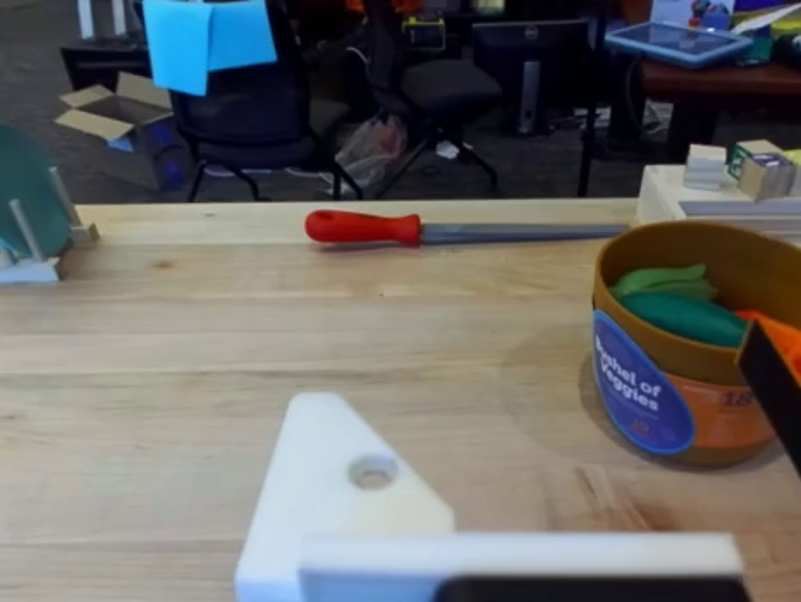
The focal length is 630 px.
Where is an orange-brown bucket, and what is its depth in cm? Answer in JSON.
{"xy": [681, 405], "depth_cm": 33.5}
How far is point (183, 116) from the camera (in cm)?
188.7
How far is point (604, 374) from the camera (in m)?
0.375
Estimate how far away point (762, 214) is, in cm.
54.2
